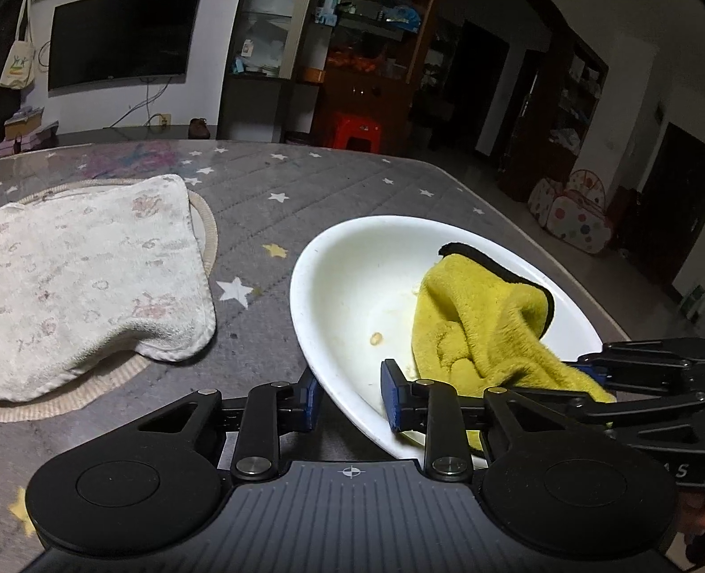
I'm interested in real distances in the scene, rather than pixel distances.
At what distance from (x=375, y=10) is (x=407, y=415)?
2.698m

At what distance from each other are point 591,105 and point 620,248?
184.8 cm

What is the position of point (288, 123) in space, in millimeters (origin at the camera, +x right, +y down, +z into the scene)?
(-434, -1114, 2064)

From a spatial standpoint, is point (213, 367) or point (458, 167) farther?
point (458, 167)

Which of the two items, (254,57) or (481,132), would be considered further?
(481,132)

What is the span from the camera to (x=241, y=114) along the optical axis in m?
1.830

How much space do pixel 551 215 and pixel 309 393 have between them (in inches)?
129.69

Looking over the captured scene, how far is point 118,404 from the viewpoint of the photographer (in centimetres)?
12.8

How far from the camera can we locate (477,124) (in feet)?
13.810

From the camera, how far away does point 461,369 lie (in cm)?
16.5

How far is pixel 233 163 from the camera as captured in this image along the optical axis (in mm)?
406

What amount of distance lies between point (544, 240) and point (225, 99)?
270.0 centimetres

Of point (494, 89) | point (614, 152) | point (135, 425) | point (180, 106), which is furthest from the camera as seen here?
point (494, 89)

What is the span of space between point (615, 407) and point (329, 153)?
52.9 cm

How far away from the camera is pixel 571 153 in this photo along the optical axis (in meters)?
3.224

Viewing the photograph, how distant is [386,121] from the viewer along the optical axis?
2.293 meters

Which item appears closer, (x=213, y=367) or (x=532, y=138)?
(x=213, y=367)

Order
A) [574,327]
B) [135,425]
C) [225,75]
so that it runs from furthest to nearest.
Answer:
[225,75] → [574,327] → [135,425]

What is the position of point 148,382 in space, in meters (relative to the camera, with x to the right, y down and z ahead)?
(-0.105, 0.049, 0.144)

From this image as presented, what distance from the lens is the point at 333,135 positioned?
6.632 ft

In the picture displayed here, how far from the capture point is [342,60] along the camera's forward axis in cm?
195.3

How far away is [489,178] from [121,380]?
4330 mm

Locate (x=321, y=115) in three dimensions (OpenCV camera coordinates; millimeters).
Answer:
(-209, -1175, 2072)
